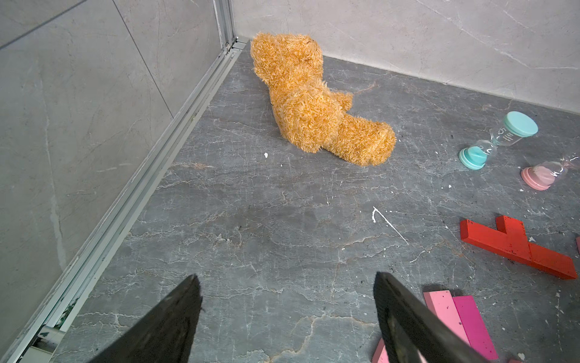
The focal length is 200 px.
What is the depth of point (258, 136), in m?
0.38
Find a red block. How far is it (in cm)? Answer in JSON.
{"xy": [506, 242], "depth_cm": 30.0}
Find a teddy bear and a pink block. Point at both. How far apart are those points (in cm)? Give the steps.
Teddy bear: pixel (315, 122), depth ≈ 21.5 cm
Pink block: pixel (474, 325), depth ≈ 24.5 cm
Offset in the image plane ≈ 29.9 cm
Depth offset = 24.5 − 21.5 = 3.0 cm
Distance = √(offset in the image plane² + depth offset²) = √(29.9² + 3.0²) = 30.1 cm
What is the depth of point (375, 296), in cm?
9.4
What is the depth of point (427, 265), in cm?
28.9
